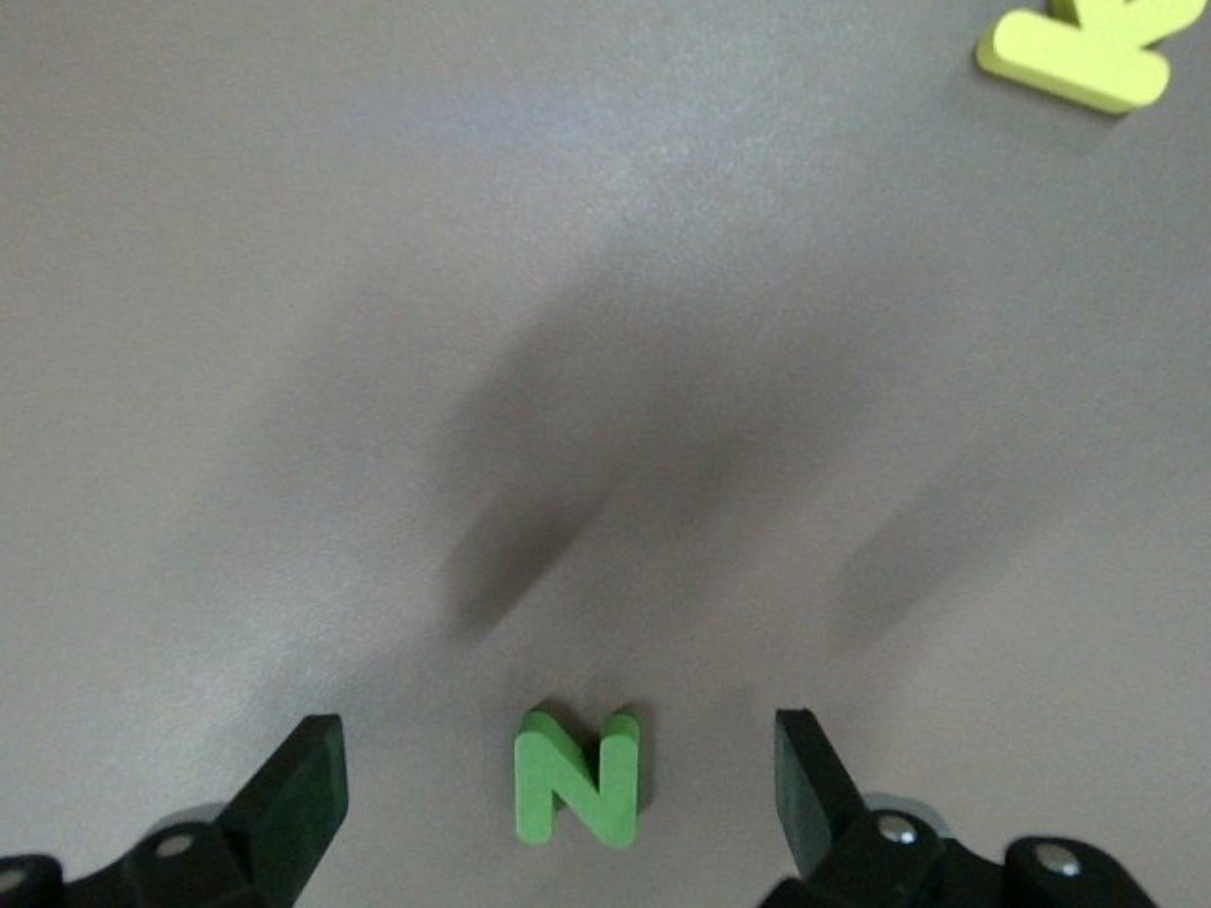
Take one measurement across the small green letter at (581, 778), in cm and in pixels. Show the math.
Actual span ≈ 2.9 cm
Opposite edges: (514, 777), (635, 780)
Apparent span = √((635 - 514)² + (780 - 777)²) = 121 px
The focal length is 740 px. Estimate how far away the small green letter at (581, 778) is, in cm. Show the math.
Distance = focal length · actual span / apparent span = 740 · 2.9 / 121 = 17.7 cm
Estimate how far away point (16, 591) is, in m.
0.174
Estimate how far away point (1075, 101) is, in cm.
14.1
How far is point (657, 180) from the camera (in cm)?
14.7
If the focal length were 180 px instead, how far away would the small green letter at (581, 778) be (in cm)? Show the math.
Distance = focal length · actual span / apparent span = 180 · 2.9 / 121 = 4.3 cm
